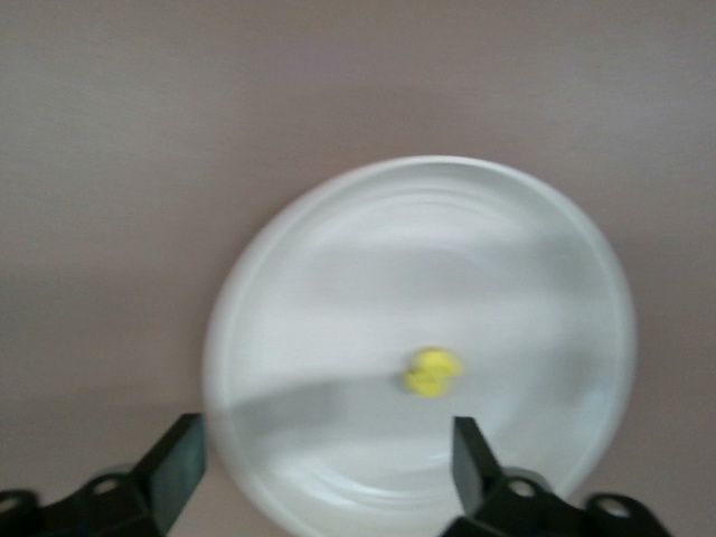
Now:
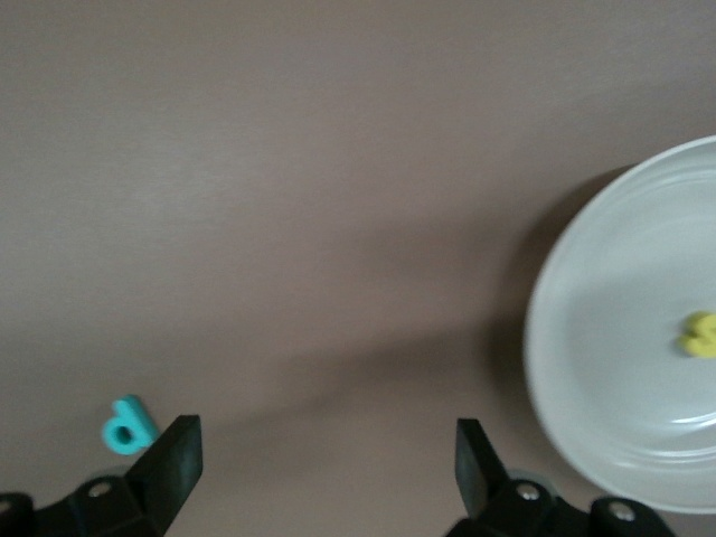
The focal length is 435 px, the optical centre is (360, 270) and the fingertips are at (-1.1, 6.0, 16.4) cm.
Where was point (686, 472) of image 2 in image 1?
[395, 516]
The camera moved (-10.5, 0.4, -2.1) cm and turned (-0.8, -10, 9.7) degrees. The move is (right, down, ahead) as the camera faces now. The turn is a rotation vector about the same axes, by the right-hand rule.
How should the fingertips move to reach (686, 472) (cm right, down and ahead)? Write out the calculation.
Match in image 1: (395, 516)
Lens distortion: small
With the camera's turn undone = (395, 516) rotated by (0.8, 10, -9.7) degrees = (515, 501)
Disparity in x = 515 - 686 = -171 px
Pixels from centre = 515 - 360 = 155 px
Depth = (focal length * move right - pixels from centre * move ahead) / disparity = (435 * (-10.5) - 155 * (-2.1)) / (-171) = (-4567.5 - (-325.5)) / (-171) = -4242 / (-171) = 24.8 cm
Right of the camera ~ 18.8 cm
Down from the camera ~ 11.7 cm
From the fingertips = (right, down, depth) - fingertips = (18.8, 11.7, 24.8) - (-1.1, 6.0, 16.4) = (19.9, 5.7, 8.4) cm
Is that point where the fingertips would close? no
